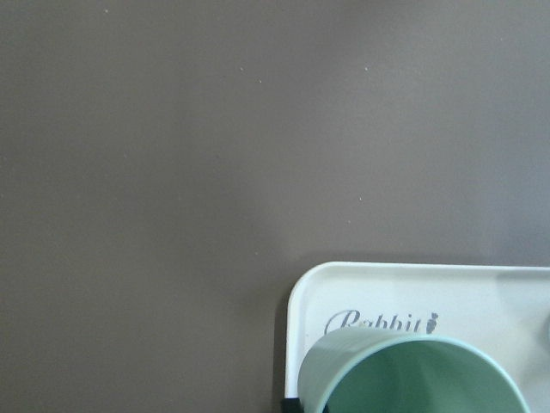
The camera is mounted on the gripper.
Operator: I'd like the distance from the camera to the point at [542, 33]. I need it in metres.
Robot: 0.350 m
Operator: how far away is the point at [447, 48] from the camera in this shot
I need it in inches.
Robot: 13.2 in
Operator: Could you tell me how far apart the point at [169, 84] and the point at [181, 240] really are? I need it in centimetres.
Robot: 11.6 cm
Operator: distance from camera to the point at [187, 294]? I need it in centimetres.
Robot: 28.2 cm
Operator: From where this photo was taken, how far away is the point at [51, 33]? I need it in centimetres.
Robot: 29.1 cm
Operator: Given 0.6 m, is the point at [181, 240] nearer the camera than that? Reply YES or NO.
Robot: YES
